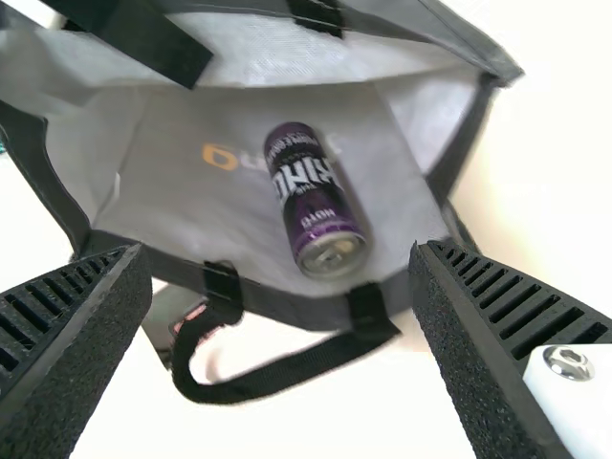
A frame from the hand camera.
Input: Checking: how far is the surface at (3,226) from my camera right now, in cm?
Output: 40.7 cm.
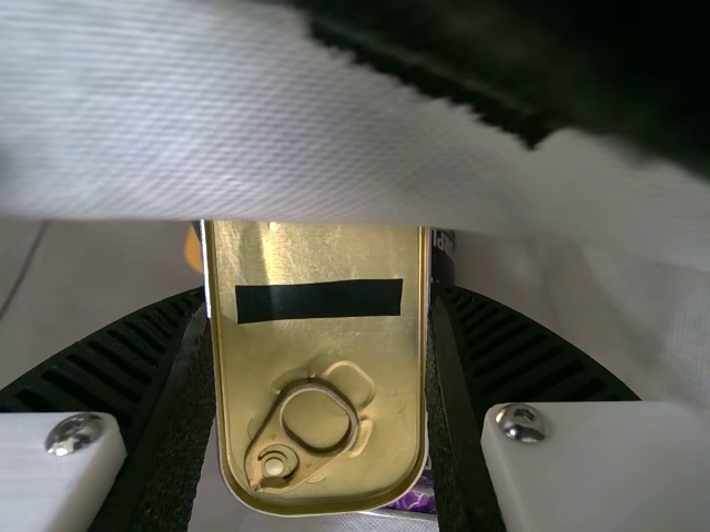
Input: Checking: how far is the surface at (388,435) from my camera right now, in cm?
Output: 11.4 cm.
